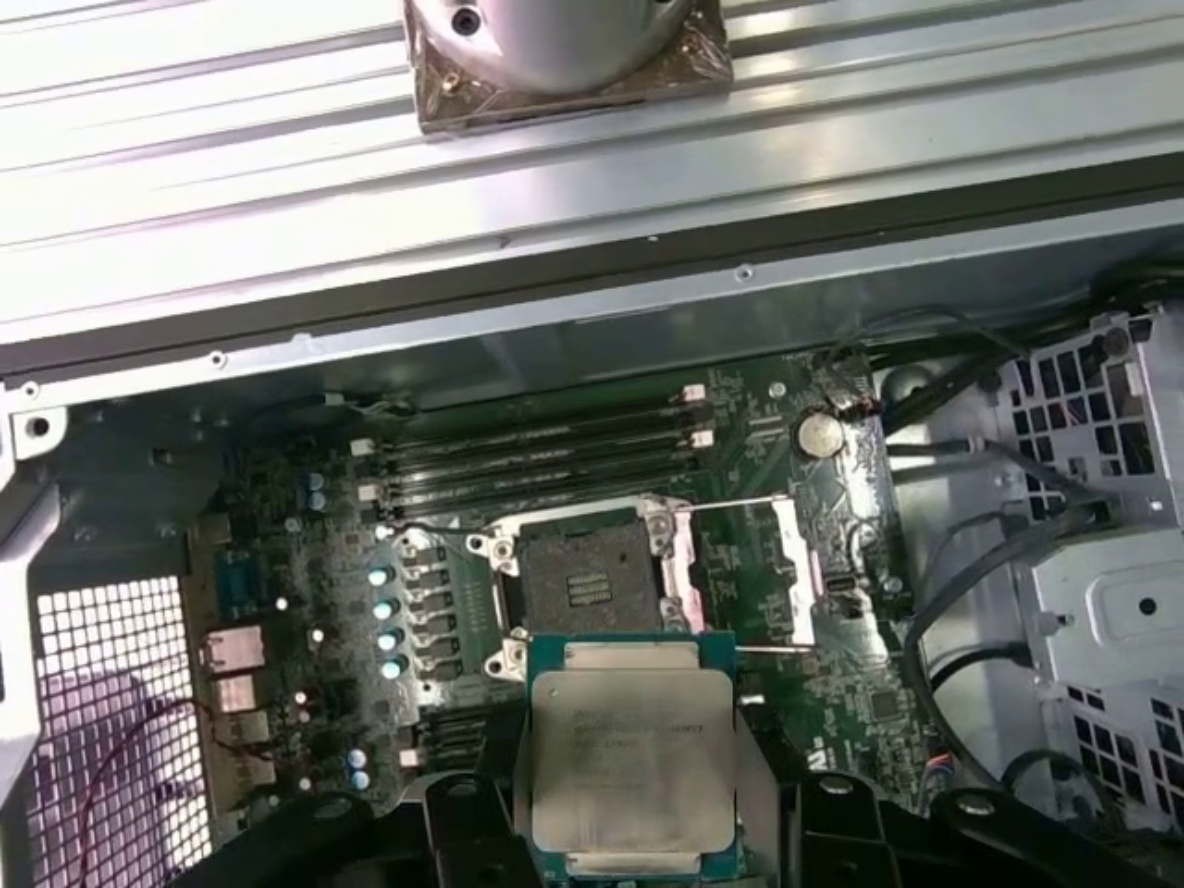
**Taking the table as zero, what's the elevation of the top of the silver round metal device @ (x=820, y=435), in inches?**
0.9

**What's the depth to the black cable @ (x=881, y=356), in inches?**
13.7

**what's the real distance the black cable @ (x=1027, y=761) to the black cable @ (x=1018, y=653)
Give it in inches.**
1.8

